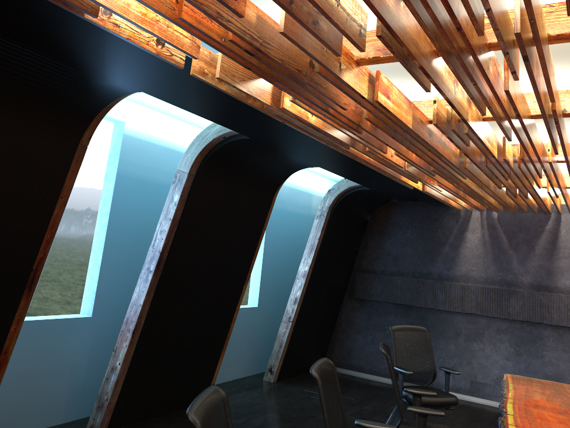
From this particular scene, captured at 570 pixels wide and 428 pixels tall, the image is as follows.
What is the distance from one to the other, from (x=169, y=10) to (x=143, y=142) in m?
4.31

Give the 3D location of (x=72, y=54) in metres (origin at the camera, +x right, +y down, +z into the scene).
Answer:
(-1.37, -1.02, 3.18)

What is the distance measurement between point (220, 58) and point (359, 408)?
5.82 m

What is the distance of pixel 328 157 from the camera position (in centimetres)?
574

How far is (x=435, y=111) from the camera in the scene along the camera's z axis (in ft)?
11.6

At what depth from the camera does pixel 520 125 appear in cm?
368

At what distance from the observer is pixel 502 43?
217cm

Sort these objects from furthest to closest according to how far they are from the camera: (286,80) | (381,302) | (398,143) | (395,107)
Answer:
(381,302), (398,143), (395,107), (286,80)

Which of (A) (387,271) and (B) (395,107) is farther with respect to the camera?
(A) (387,271)

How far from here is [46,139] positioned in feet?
12.9

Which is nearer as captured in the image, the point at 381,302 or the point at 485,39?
the point at 485,39

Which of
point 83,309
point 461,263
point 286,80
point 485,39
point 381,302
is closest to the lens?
point 485,39

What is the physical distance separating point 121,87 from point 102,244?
2677 mm

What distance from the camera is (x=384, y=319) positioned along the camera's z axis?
363 inches

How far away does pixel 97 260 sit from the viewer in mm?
5990

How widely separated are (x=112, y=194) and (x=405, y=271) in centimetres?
529

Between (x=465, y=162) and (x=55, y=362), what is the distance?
462 cm

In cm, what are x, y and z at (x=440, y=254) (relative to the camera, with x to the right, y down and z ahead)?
(263, 67, 884)

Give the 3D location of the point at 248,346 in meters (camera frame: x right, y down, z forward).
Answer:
(-0.58, 2.07, 8.55)

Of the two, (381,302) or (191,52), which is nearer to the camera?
(191,52)

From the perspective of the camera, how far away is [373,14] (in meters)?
3.32

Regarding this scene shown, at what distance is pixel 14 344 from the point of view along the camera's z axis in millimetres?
4371

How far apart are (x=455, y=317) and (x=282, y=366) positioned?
291 cm
